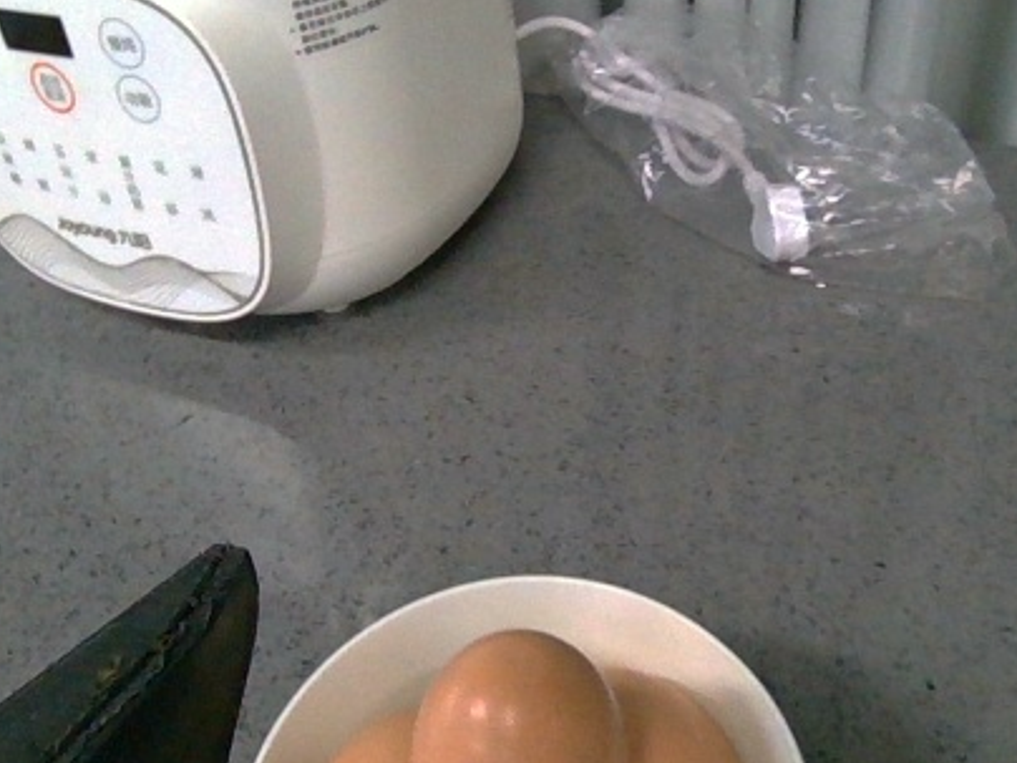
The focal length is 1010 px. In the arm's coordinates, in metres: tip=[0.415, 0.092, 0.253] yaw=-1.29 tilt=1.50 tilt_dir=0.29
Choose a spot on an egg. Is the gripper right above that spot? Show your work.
Egg: at (517, 734)
Spot straight below the gripper: below the image
Error right in the image ≈ -0.022 m
Error up in the image ≈ 0.042 m
Image right, in the arm's axes = (cos(yaw), sin(yaw)) = (cos(-1.29), sin(-1.29)) = (0.277, -0.961)
Image up, in the arm's axes = (-sin(yaw), cos(yaw)) = (0.961, 0.277)
Move = error right × image right + error up × image up = -0.022 × (0.277, -0.961) + 0.042 × (0.961, 0.277) = (0.034, 0.033) m
Goal = tip + move = (0.415, 0.092) + (0.034, 0.033) = (0.449, 0.125) m
Length of the move = √(0.034² + 0.033²) = 0.047 m
Lined up (within 0.02 m)? 0.047 ≥ 0.02, so no
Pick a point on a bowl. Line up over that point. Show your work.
Bowl: at (388, 663)
Spot straight below the gripper: below the image
Error right in the image ≈ -0.059 m
Error up in the image ≈ 0.086 m
Image right, in the arm's axes = (cos(yaw), sin(yaw)) = (cos(-1.29), sin(-1.29)) = (0.277, -0.961)
Image up, in the arm's axes = (-sin(yaw), cos(yaw)) = (0.961, 0.277)
Move = error right × image right + error up × image up = -0.059 × (0.277, -0.961) + 0.086 × (0.961, 0.277) = (0.066, 0.081) m
Goal = tip + move = (0.415, 0.092) + (0.066, 0.081) = (0.481, 0.173) m
Length of the move = √(0.066² + 0.081²) = 0.104 m
Lined up before the move (within 0.02 m)? 0.104 ≥ 0.02, so no
